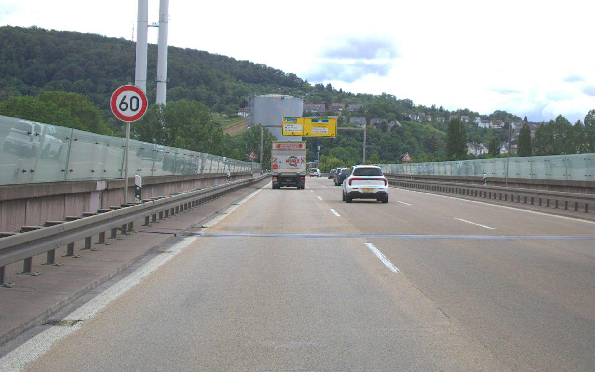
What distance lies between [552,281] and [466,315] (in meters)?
3.87

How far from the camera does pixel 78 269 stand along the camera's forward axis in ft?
48.2

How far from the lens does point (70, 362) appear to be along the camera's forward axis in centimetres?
832

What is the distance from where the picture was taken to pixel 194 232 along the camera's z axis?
2437cm

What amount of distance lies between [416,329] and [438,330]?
0.21 m

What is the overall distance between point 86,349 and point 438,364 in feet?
9.63

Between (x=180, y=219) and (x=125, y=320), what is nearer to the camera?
(x=125, y=320)

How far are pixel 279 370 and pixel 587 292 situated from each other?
646 cm

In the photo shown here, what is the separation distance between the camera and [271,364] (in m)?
8.34

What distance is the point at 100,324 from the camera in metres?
10.4

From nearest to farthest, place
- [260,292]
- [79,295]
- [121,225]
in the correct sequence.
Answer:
[79,295]
[260,292]
[121,225]

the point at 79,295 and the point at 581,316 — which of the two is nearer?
the point at 581,316

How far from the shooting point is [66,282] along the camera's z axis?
13.1 m

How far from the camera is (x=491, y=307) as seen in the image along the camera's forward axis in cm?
1197

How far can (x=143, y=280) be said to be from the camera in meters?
14.2

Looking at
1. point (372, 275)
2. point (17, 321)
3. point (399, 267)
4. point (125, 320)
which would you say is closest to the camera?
point (17, 321)

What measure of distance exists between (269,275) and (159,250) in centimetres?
403

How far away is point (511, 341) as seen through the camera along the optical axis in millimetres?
9636

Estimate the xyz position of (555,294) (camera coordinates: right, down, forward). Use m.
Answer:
(3.25, 1.39, 13.28)

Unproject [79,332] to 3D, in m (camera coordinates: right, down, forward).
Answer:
(-2.01, 1.39, 9.91)

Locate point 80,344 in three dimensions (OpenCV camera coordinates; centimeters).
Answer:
(-185, 139, 915)

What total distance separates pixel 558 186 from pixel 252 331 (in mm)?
36601

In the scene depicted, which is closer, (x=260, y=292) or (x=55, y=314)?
(x=55, y=314)
